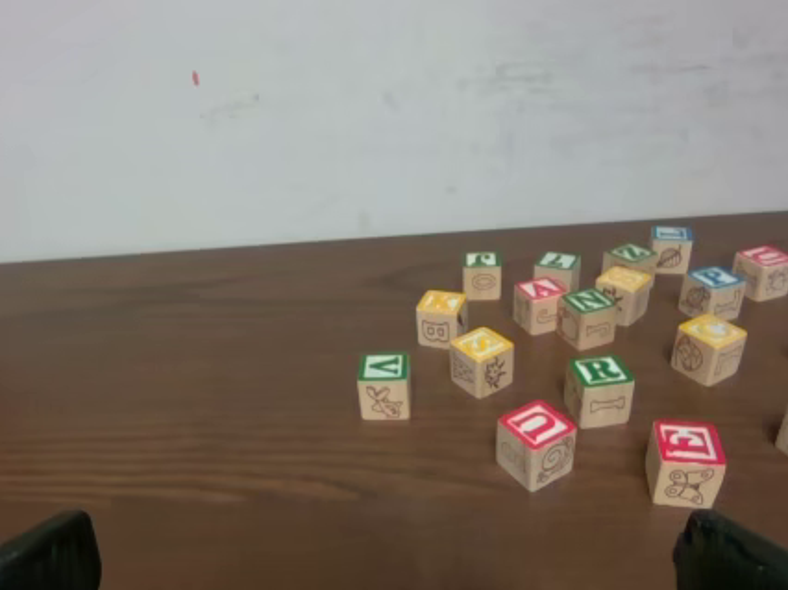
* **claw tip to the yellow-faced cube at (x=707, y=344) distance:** 33.4 cm
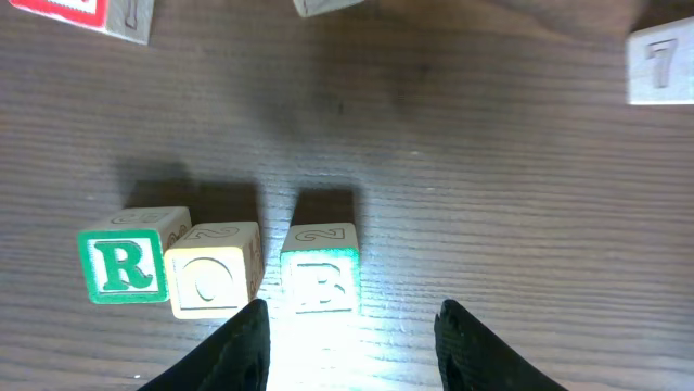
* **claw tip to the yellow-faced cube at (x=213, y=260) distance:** 6.1 cm
